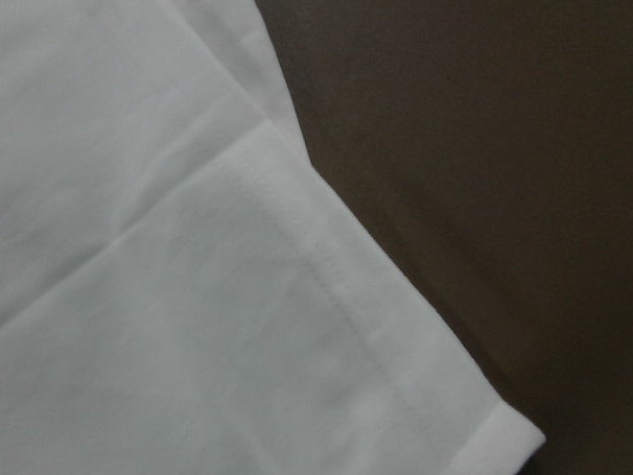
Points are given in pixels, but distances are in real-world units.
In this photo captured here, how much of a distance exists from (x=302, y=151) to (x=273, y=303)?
1.92 inches

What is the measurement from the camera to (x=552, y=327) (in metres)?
0.15

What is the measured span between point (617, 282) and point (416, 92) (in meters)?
0.09

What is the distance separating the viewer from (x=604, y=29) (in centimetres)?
15.6

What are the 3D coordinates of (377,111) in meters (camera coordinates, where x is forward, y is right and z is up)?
(0.155, 0.020, 0.041)

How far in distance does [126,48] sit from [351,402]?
133 mm

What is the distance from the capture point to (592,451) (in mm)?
142

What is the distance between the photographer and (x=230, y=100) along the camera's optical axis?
0.510ft

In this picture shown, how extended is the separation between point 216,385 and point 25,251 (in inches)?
2.90

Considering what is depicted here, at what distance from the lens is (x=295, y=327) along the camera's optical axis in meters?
0.15

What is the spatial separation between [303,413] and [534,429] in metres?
0.07

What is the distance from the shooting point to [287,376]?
0.14m

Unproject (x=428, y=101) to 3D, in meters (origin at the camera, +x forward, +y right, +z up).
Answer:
(0.155, 0.036, 0.044)

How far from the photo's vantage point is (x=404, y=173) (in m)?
0.15

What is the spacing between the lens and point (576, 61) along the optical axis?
156mm

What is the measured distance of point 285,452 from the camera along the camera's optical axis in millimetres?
142

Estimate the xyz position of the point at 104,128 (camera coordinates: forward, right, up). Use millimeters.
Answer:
(155, -68, 35)

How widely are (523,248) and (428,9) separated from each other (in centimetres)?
8.3
